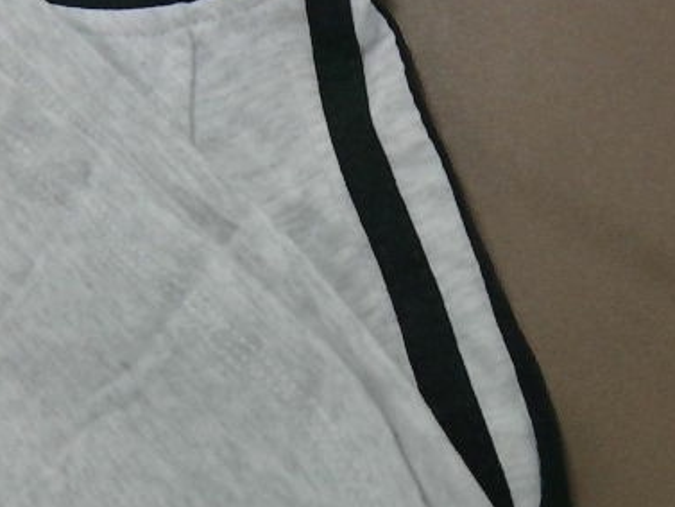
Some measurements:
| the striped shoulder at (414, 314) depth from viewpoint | 0.188 metres. |
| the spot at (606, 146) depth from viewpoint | 0.184 metres. |
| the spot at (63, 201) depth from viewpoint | 0.218 metres. |
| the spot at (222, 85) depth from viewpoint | 0.211 metres. |
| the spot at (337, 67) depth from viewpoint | 0.203 metres. |
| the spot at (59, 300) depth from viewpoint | 0.215 metres. |
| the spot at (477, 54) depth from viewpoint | 0.196 metres. |
